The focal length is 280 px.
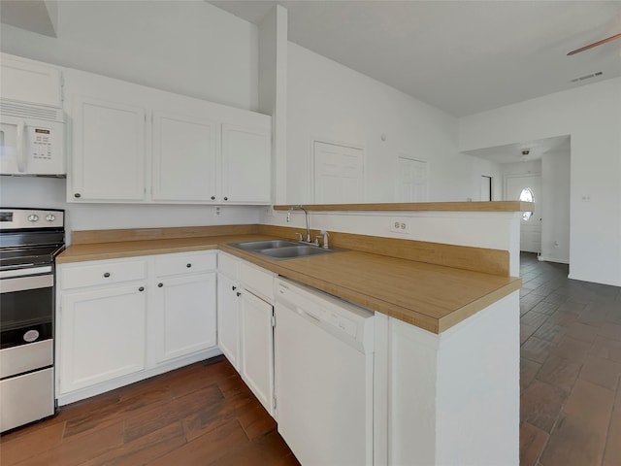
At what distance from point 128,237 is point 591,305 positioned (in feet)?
16.5

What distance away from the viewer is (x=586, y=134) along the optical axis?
4.41 meters

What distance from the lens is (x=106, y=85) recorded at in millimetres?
1962

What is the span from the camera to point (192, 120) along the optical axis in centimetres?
230

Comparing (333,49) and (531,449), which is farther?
(333,49)

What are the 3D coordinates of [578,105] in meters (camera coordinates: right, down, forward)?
(4.32, -2.05, 4.49)

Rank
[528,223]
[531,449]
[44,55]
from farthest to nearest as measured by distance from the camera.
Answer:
1. [528,223]
2. [44,55]
3. [531,449]

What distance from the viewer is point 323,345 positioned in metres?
1.03

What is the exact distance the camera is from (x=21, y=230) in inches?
73.8

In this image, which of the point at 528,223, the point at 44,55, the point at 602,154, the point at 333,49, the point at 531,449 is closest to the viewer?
the point at 531,449

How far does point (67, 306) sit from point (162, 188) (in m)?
1.00

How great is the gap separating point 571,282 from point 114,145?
6.09 metres

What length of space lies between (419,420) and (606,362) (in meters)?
2.36

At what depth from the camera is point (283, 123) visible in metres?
2.81

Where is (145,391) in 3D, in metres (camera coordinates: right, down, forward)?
(-1.08, 1.04, 1.83)

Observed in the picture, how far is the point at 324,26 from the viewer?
3076mm

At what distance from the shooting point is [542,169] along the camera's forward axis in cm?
615

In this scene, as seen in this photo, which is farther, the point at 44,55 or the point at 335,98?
the point at 335,98

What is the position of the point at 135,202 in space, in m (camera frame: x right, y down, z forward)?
(-1.32, -0.23, 2.10)

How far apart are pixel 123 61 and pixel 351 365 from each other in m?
2.90

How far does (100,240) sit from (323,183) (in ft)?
8.17

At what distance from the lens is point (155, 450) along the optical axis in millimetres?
1378

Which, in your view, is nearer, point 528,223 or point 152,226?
point 152,226
